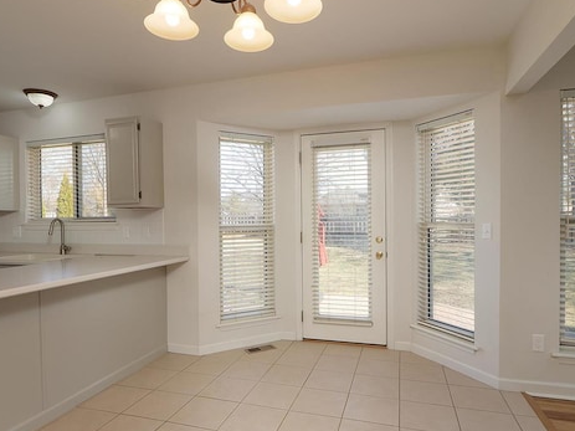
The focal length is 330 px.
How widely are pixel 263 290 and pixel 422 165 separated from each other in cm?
199

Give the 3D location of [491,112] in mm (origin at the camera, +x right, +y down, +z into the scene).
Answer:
(1546, -774, 2503)

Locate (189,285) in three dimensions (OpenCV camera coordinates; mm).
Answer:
(-936, 678, 3245)

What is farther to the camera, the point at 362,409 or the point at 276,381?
the point at 276,381

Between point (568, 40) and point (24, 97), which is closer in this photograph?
point (568, 40)

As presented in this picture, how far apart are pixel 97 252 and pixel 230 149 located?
5.85 ft

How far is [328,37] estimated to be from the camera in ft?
7.98

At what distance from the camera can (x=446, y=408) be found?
2.18 metres

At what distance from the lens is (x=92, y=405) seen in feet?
7.74

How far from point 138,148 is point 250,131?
105cm

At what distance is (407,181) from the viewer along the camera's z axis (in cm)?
317

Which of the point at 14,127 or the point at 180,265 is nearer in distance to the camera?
the point at 180,265

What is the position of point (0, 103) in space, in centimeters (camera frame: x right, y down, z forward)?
(-309, -120, 380)

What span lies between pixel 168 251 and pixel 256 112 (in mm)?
1583

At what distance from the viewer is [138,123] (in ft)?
10.3

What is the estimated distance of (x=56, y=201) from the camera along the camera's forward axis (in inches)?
153

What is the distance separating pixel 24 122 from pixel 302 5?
403cm

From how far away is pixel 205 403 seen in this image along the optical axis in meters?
2.33

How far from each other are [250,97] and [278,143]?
590 mm

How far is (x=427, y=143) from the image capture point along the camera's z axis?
3.08 m

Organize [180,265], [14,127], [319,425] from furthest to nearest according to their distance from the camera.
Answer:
[14,127]
[180,265]
[319,425]

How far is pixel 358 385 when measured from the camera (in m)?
2.52

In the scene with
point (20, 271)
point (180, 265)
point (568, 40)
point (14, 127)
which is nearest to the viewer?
point (568, 40)
